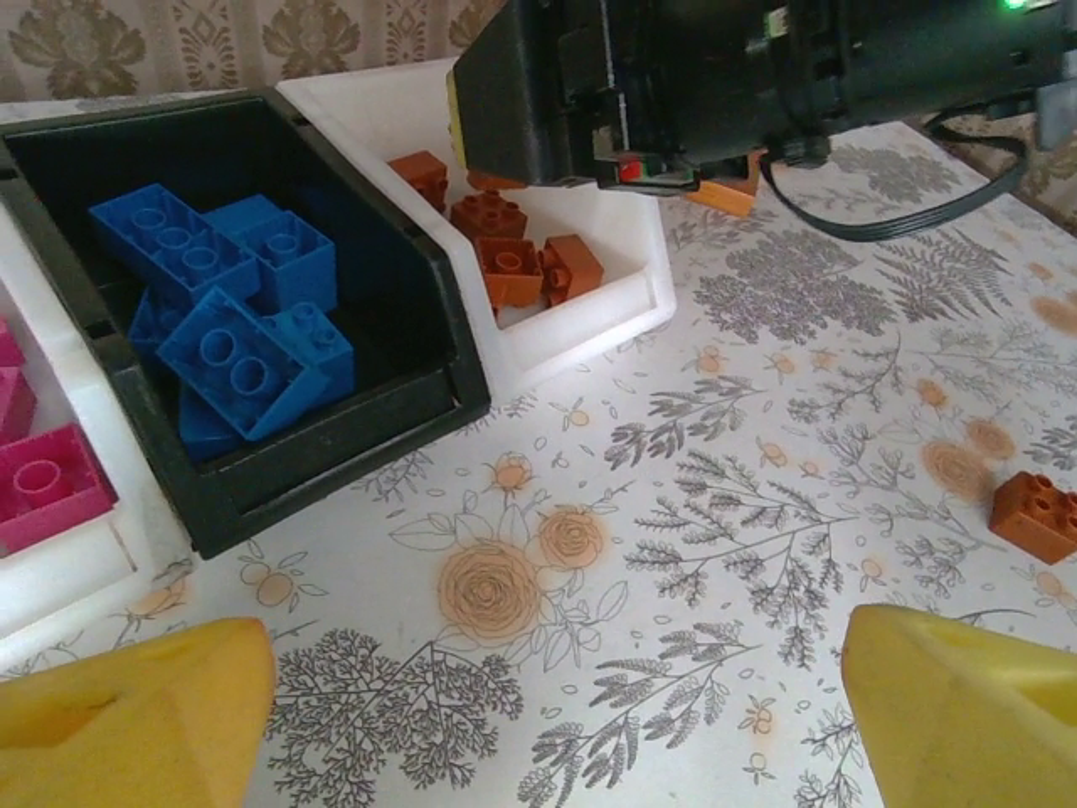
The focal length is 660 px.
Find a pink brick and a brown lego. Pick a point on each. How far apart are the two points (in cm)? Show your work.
Pink brick: pixel (54, 483), depth ≈ 21.9 cm
Brown lego: pixel (569, 265), depth ≈ 33.5 cm
Offset in the image plane ≈ 20.3 cm
Depth offset = 33.5 - 21.9 = 11.6 cm
Distance = √(offset in the image plane² + depth offset²) = √(20.3² + 11.6²) = 23.4 cm
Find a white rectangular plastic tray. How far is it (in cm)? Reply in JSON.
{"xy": [387, 113], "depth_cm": 34.3}
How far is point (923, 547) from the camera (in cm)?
30.6
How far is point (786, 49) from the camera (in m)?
0.180
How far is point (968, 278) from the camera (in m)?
0.476
